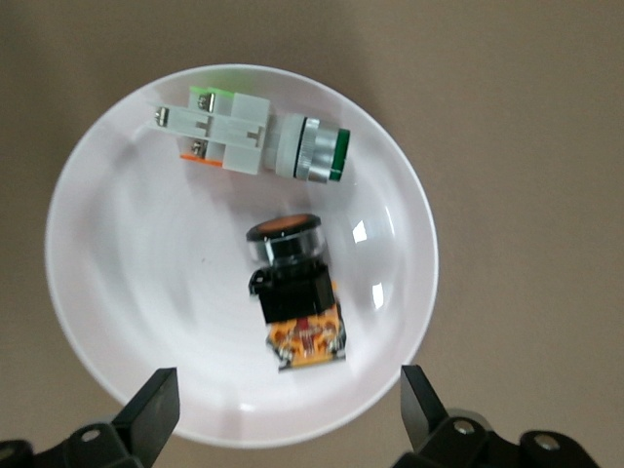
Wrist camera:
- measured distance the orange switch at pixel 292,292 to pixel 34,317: 147 mm.
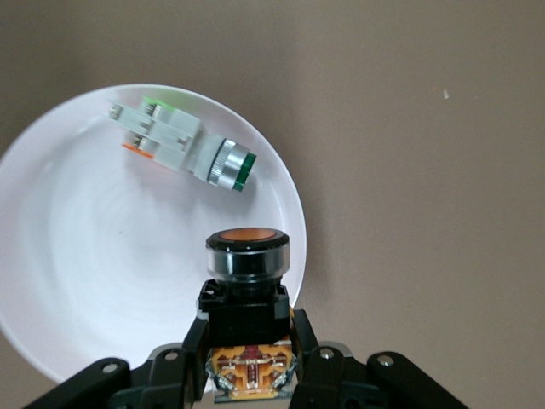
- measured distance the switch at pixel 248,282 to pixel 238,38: 157 mm.
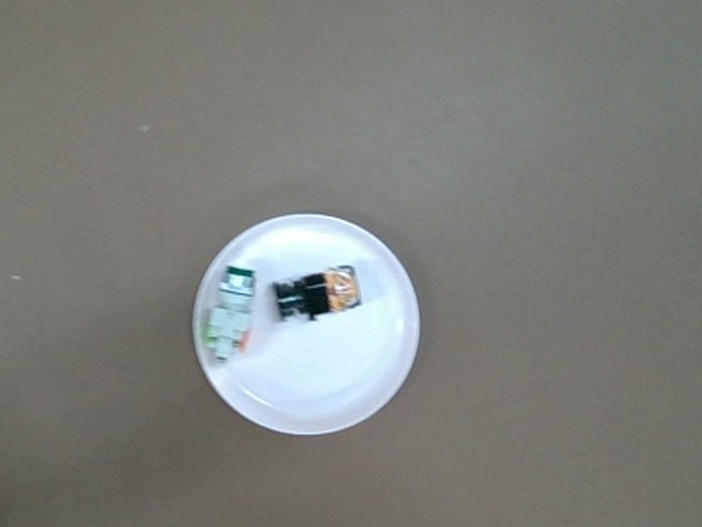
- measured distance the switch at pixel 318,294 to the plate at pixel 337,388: 89 mm.
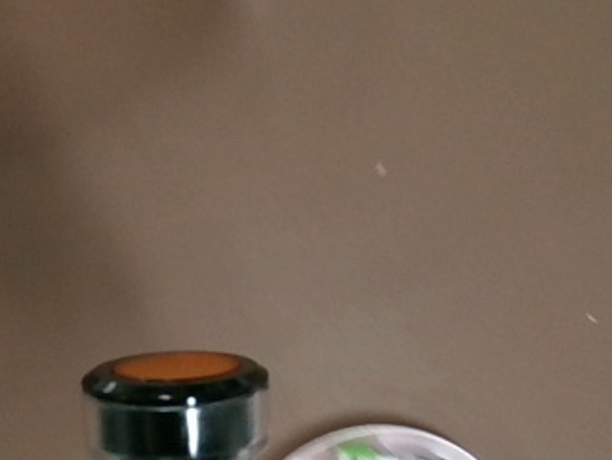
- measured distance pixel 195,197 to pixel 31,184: 101 mm.
